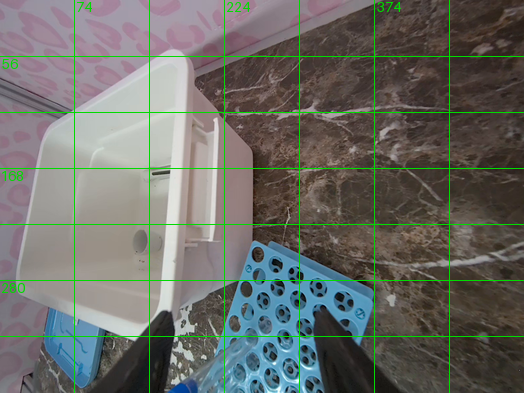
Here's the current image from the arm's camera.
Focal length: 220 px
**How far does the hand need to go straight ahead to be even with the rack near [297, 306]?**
About 92 mm.

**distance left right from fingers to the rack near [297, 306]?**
58 mm right.

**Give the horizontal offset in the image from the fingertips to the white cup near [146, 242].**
163 mm left.

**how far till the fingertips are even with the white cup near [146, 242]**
About 253 mm.

